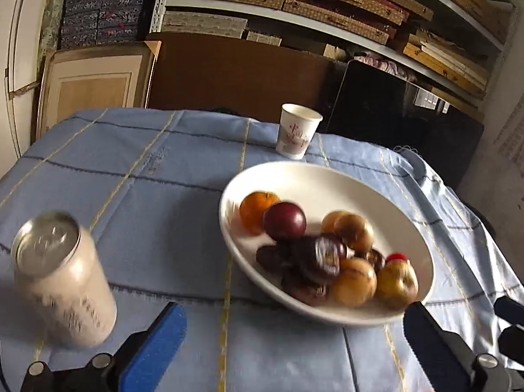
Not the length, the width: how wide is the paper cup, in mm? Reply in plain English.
About 60 millimeters.
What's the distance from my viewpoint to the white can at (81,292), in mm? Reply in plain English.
117 millimeters, roughly.
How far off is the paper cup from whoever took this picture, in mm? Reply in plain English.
408 millimeters or so.
